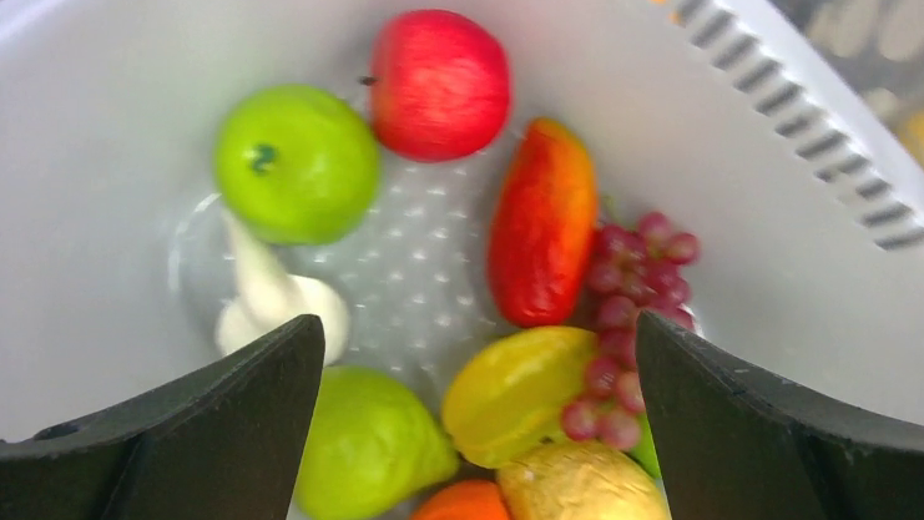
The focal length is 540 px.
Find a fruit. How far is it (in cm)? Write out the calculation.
Location: (298, 161)
Edges: (216, 164), (379, 164)
Apparent size = 379 − 216 = 163 px
Physical size ≈ 7.1 cm
Distance from the camera = focal length × physical size / apparent size = 540 × 7.1 / 163 = 23.5 cm
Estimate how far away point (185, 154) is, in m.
0.254
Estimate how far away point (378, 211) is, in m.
0.307
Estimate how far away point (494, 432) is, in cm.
25.7
